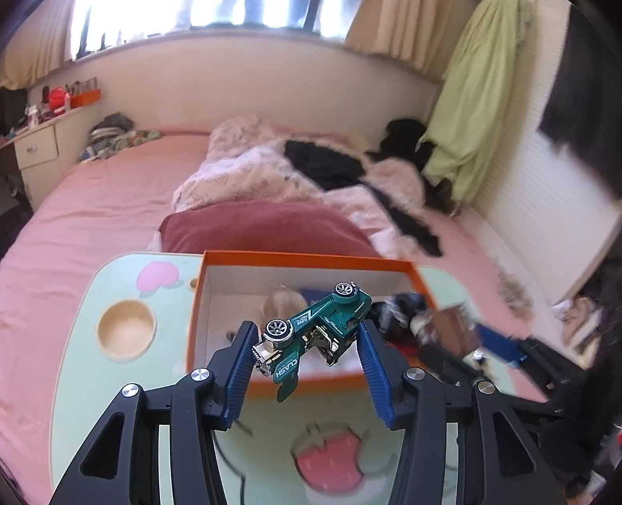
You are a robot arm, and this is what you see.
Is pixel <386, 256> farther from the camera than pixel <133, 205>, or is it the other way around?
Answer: pixel <133, 205>
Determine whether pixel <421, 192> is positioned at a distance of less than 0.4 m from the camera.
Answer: no
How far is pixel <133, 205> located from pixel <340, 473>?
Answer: approx. 0.811 m
